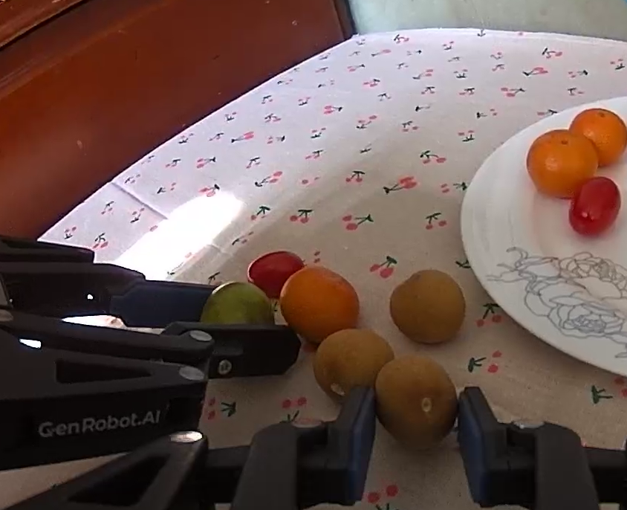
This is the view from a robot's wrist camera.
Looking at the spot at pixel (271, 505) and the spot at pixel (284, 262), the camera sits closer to the spot at pixel (271, 505).
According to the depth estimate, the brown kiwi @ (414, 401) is 137 mm from the camera.
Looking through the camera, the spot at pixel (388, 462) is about 170 mm away.
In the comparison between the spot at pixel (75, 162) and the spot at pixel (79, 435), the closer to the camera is the spot at pixel (79, 435).
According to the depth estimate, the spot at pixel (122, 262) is 324 mm from the camera.
